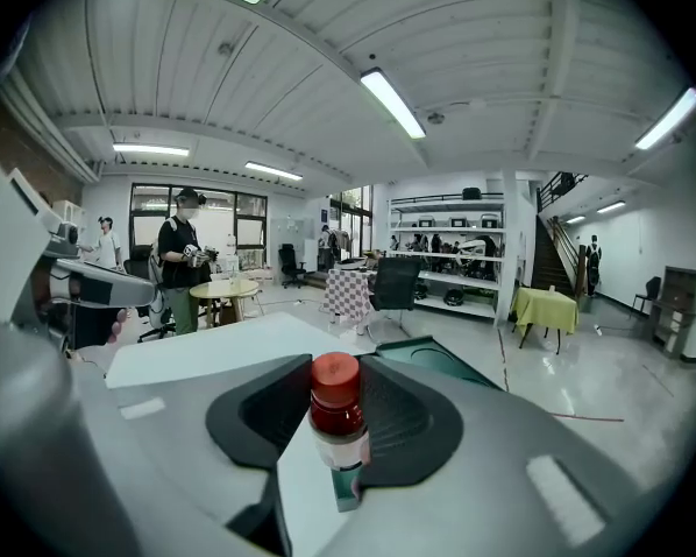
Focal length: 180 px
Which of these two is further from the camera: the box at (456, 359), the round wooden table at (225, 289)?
My answer is the round wooden table.
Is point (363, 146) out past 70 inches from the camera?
Yes
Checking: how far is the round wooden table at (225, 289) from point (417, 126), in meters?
~2.646 meters
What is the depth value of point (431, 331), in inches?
Roughly 90.1 inches from the viewpoint.
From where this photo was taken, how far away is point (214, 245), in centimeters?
390.3 centimeters, roughly.
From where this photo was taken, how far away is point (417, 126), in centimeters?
Estimated at 162.3 centimeters.
